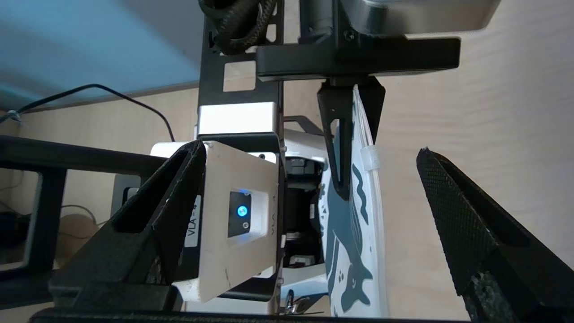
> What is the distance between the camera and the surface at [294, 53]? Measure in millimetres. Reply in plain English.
It's roughly 159 mm from the lens.
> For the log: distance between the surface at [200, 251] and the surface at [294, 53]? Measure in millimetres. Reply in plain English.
Approximately 170 mm.
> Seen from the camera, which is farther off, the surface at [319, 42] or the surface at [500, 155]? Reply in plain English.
The farther one is the surface at [500, 155].
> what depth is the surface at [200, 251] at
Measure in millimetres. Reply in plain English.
Estimated at 234 mm.
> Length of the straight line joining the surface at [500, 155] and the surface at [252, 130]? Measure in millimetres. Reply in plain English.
Looks like 348 mm.
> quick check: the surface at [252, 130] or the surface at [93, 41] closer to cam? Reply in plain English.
The surface at [252, 130] sits closer.
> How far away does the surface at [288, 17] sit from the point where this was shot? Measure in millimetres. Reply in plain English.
The depth is 555 mm.
